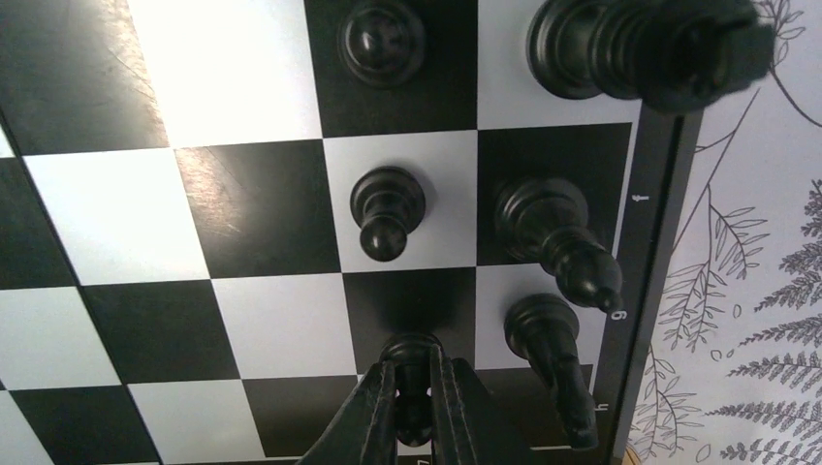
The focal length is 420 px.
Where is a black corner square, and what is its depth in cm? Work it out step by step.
Location: (158, 319)
Edge pixels: (100, 335), (224, 328)
Size in the image = √((224 − 100)² + (335 − 328)²) = 124 px
Physical size ≈ 3.2 cm
Depth = focal length × physical size ÷ size in the image = 420 × 3.2 ÷ 124 = 10.8 cm
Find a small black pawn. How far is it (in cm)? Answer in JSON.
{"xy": [386, 194], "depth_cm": 8.1}
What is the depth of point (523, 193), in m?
0.083
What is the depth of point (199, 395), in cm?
11.5
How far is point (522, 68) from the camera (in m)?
0.079
